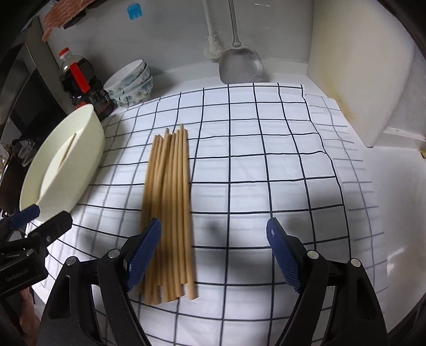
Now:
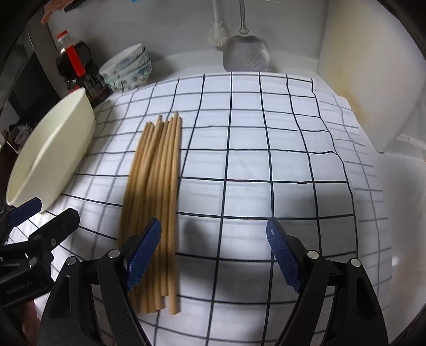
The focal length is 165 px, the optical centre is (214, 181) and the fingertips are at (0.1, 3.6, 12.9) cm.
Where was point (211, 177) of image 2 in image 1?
[217, 180]
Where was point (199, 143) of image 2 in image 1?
[205, 152]
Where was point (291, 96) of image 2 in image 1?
[283, 103]
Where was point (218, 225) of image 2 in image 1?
[226, 220]
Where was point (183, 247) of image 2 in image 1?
[198, 240]
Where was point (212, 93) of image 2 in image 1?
[212, 106]
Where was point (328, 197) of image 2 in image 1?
[319, 191]
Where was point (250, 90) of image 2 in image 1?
[246, 101]
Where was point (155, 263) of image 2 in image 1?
[174, 256]
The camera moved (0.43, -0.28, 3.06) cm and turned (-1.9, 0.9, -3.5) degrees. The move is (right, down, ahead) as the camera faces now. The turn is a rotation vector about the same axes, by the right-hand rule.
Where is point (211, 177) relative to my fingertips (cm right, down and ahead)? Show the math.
In image 1: (217, 180)
Lens distortion: small
Corrected for the turn = (217, 180) rotated by (1.9, -0.9, 3.5) degrees = (215, 175)
Parallax in x = 215 - 211 = 4 px, too small to triangulate
Depth ≈ 17.1 cm
Right of the camera = (x - centre x) × depth / focal length = (211 - 214) × 17.1 / 165 = -0.3 cm
Down from the camera = (y - centre y) × depth / focal length = (177 - 181) × 17.1 / 165 = -0.4 cm
Offset = (right, down, depth) - fingertips = (-0.3, -0.4, 17.1) - (0.1, 3.6, 12.9) = (-0.4, -4.0, 4.2) cm
Would the fingertips close on that exact spot? no
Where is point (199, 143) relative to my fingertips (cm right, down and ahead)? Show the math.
In image 1: (205, 152)
Lens distortion: small
Corrected for the turn = (205, 152) rotated by (1.9, -0.9, 3.5) degrees = (204, 146)
Parallax in x = 204 - 199 = 5 px, too small to triangulate
Depth ≈ 19.5 cm
Right of the camera ≈ -1.7 cm
Down from the camera ≈ -4.7 cm
Offset = (right, down, depth) - fingertips = (-1.7, -4.7, 19.5) - (0.1, 3.6, 12.9) = (-1.8, -8.3, 6.6) cm
Would the fingertips close on that exact spot? no
